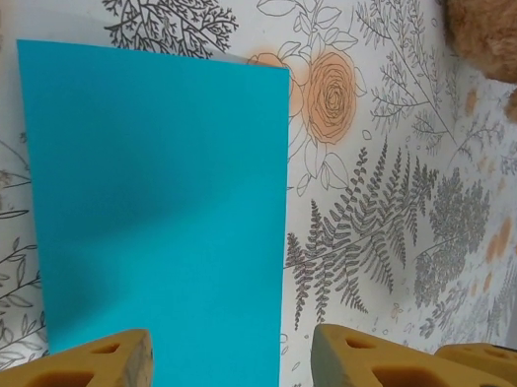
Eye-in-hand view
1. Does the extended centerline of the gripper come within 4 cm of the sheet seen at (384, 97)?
no
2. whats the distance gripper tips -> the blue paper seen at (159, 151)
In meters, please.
approximately 0.058 m
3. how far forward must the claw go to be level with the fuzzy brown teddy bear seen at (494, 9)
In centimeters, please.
approximately 14.5 cm
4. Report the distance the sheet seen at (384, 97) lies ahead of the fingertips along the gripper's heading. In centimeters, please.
approximately 13.2 cm
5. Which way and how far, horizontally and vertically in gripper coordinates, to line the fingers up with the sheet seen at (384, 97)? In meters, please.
0.078 m to the right, then 0.035 m up
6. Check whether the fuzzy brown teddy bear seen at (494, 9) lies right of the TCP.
yes
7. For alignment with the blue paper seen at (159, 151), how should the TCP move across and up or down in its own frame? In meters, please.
0.021 m to the left, then 0.036 m up
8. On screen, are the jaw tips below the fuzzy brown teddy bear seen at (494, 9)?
yes
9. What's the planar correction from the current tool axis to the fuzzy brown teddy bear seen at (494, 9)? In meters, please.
0.131 m to the right, then 0.076 m up
